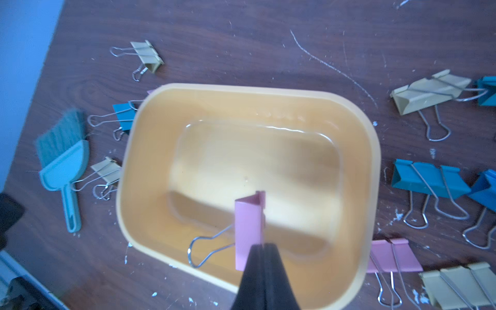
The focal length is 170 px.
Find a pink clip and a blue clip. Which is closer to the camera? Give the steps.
Pink clip: at (248, 206), depth: about 12.1 cm
Blue clip: at (419, 178), depth: about 16.3 cm
Comparison: 12.1 < 16.3
Closer: pink clip
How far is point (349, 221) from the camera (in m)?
0.154
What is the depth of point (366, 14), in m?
0.213
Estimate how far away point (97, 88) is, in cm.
33.2
